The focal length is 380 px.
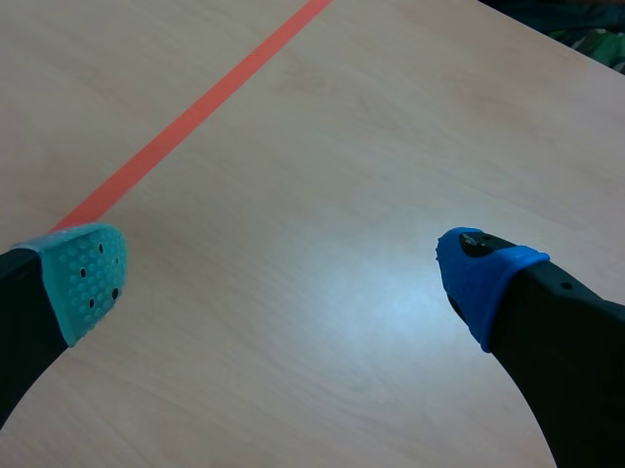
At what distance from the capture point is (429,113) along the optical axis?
411 mm

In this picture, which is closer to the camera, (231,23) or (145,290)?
(145,290)

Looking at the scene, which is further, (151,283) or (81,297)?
(151,283)

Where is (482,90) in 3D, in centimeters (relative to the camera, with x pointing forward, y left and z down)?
(44.1, -19.0, -16.5)

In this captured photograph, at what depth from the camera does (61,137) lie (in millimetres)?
326

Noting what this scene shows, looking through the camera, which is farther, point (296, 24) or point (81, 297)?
point (296, 24)

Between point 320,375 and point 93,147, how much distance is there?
27.0cm

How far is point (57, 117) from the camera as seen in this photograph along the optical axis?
334 millimetres

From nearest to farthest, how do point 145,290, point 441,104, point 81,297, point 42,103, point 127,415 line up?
point 81,297 → point 127,415 → point 145,290 → point 42,103 → point 441,104

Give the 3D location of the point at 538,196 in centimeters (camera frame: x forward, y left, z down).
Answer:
(38.4, -22.3, -3.6)

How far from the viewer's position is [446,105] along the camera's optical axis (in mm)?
421

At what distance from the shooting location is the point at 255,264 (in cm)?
30.8

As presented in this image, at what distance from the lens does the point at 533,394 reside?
8.0 cm

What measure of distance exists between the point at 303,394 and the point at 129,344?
128mm

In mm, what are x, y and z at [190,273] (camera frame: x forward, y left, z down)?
(296, 99, 32)

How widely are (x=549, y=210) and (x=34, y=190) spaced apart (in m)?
0.465

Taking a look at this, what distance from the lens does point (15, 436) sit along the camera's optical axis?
23.3cm

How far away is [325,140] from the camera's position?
373mm

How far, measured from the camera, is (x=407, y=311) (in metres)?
0.310

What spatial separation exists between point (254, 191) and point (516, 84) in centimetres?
34.5

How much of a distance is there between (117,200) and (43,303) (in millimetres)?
256

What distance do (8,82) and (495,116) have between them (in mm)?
486

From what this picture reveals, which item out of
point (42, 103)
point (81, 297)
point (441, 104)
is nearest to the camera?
point (81, 297)
